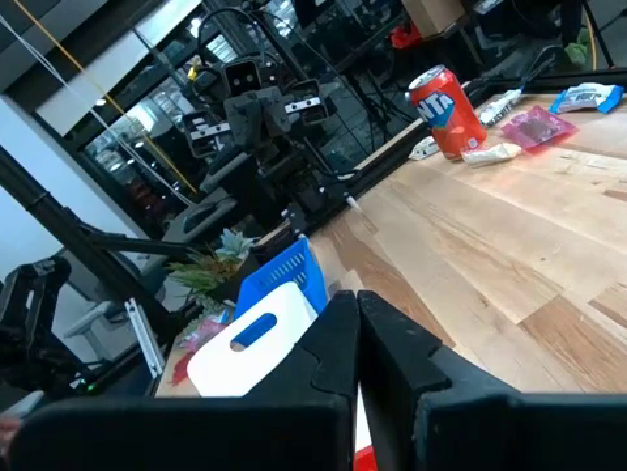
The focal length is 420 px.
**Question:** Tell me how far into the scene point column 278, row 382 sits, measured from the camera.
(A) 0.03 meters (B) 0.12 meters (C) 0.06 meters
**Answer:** C

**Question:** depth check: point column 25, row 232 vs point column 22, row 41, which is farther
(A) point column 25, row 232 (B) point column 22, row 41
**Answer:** B

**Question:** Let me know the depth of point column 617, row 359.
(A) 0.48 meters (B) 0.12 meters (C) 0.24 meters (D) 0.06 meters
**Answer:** C

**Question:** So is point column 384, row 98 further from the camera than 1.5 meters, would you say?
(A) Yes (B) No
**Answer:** A

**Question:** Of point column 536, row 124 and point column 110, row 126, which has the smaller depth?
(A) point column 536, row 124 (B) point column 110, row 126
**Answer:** A

